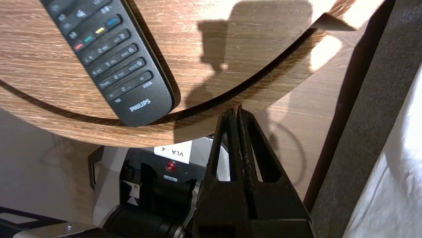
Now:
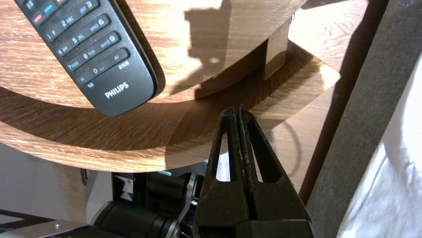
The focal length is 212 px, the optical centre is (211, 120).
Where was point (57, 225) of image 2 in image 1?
[69, 227]
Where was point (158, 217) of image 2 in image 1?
[164, 222]
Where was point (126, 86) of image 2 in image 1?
[148, 102]
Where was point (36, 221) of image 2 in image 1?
[49, 222]
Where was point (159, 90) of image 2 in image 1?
[176, 105]
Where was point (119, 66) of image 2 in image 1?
[143, 86]
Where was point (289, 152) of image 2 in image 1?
[294, 161]
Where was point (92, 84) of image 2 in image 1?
[119, 100]
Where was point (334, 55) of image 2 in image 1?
[338, 66]
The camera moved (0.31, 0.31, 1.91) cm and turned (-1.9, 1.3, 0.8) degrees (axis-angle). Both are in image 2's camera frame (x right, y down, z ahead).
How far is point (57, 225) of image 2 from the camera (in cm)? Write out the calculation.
Same point in image 1: (69, 227)
Lens distortion: small
Corrected for the turn = (69, 227) rotated by (1.9, -1.3, -0.8) degrees = (66, 222)
Parallax in x = 66 - 57 = 9 px, too small to triangulate
Depth ≈ 39.3 cm
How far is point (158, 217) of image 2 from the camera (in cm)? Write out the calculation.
Same point in image 1: (164, 222)
Lens distortion: small
Corrected for the turn = (164, 222) rotated by (1.9, -1.3, -0.8) degrees = (161, 215)
Parallax in x = 161 - 158 = 3 px, too small to triangulate
Depth ≈ 47.8 cm
